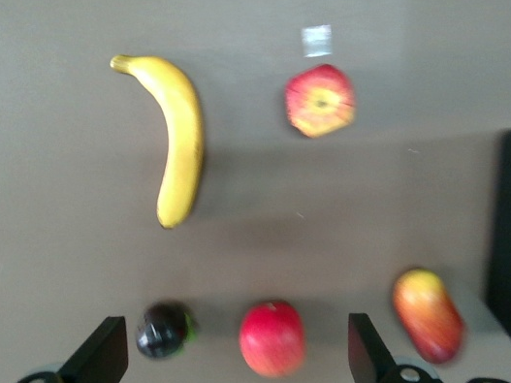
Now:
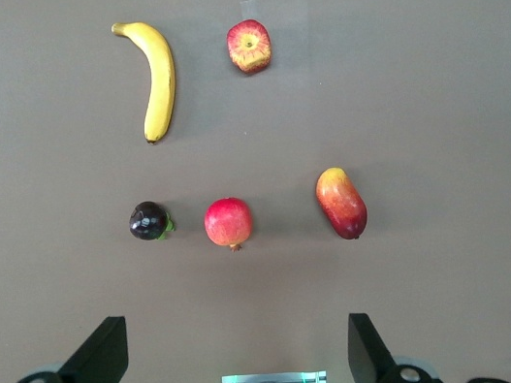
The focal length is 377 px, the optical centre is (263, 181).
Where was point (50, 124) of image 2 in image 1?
[26, 193]
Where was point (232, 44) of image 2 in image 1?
[295, 102]
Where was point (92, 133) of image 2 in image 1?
[84, 207]
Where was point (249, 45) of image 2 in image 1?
[321, 104]
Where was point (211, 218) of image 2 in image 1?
[250, 338]
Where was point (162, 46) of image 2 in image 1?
[185, 93]
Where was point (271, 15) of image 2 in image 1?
[351, 49]
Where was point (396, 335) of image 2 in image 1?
out of view
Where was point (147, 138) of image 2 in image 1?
[162, 223]
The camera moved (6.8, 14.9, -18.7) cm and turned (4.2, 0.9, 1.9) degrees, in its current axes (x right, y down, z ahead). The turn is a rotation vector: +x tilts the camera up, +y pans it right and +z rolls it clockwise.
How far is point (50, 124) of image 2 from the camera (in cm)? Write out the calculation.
Same point in image 1: (26, 193)
Lens distortion: small
Without the rotation = (26, 193) rotated by (-4.2, -0.9, -1.9) degrees = (17, 229)
Parallax in y = 229 − 124 = 105 px
Pixels from centre = 229 − 181 = 48 px
Depth = (focal length × move down − pixels from centre × move ahead) ÷ parallax = (377 × 14.9 − 48 × (-18.7)) ÷ 105 = (5617.3 − (-897.6)) ÷ 105 = 6514.9 ÷ 105 = 62.0 cm
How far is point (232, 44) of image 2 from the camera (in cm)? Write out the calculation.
Same point in image 1: (295, 102)
Lens distortion: small
Without the rotation = (295, 102) rotated by (-4.2, -0.9, -1.9) degrees = (287, 130)
Parallax in y = 130 − 44 = 86 px
Pixels from centre = 130 − 181 = -51 px
Depth = (focal length × move down − pixels from centre × move ahead) ÷ parallax = (377 × 14.9 − (-51) × (-18.7)) ÷ 86 = (5617.3 − 953.7) ÷ 86 = 4663.6 ÷ 86 = 54.2 cm
